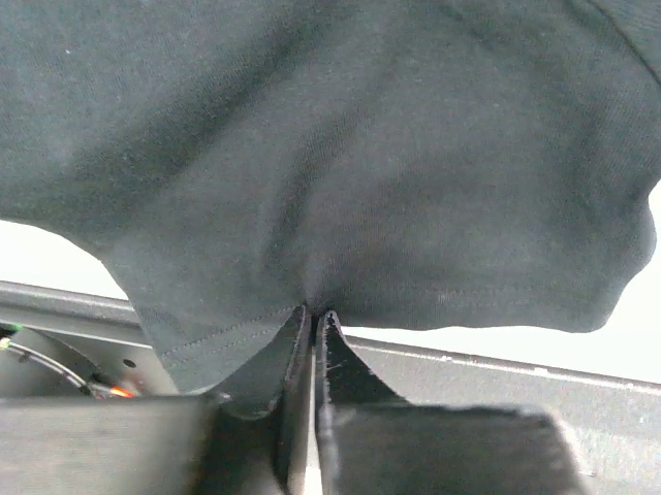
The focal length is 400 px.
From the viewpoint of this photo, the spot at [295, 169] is 4.5 inches away.
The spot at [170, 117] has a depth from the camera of 4.2 inches.
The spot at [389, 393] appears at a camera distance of 3.0 inches.
